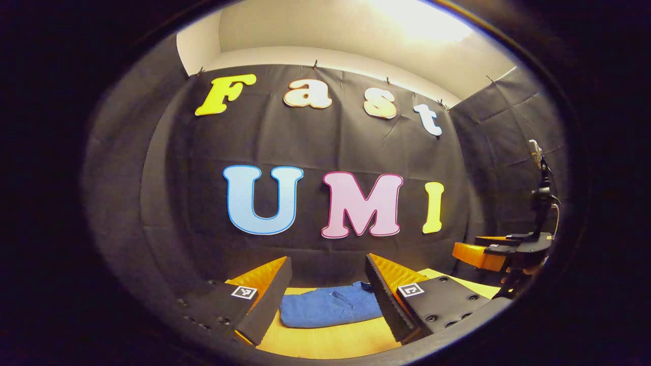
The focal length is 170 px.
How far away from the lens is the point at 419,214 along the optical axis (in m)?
0.644

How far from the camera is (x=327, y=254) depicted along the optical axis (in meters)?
0.597

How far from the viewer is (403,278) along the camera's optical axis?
0.087 m

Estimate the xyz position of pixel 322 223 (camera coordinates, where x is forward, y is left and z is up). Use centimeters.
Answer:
(59.5, 1.1, -15.6)

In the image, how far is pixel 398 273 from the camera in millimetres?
96

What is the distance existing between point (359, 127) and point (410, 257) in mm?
716

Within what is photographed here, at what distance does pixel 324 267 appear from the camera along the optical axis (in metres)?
0.596

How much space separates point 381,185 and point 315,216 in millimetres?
295

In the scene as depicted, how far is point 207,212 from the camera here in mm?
527

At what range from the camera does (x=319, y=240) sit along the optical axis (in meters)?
0.593

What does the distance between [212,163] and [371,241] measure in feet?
2.419

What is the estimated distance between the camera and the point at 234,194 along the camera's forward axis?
542 millimetres

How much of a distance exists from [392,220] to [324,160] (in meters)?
0.397

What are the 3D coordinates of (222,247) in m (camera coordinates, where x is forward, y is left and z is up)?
(0.534, 0.428, -0.283)

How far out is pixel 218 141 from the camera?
539 millimetres

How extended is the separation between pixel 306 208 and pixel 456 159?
801 mm

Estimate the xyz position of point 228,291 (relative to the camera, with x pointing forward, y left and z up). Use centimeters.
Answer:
(6.1, 5.4, -6.6)
